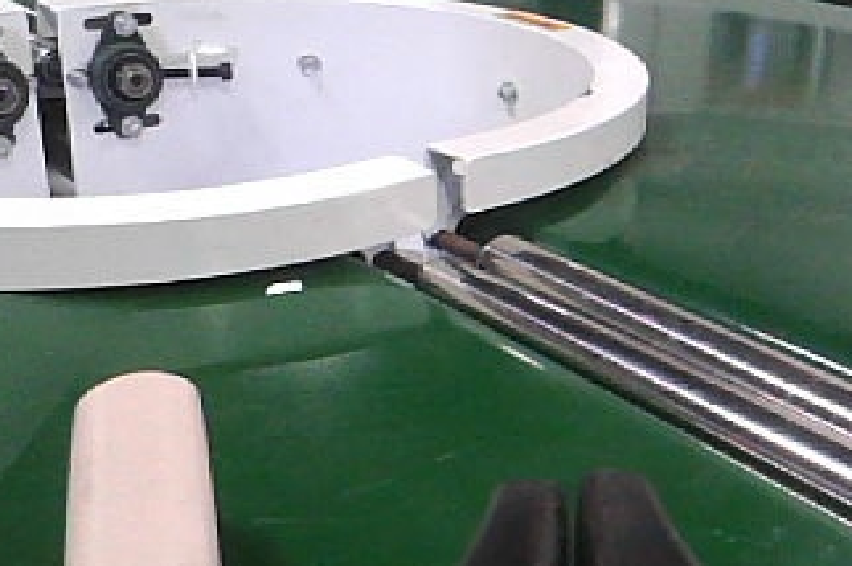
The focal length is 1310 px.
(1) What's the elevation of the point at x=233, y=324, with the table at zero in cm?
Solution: Around 0.0cm.
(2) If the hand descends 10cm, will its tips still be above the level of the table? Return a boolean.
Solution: True.
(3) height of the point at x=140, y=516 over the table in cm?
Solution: Around 5.8cm.
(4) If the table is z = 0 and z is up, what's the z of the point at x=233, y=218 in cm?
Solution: Around 3.4cm.
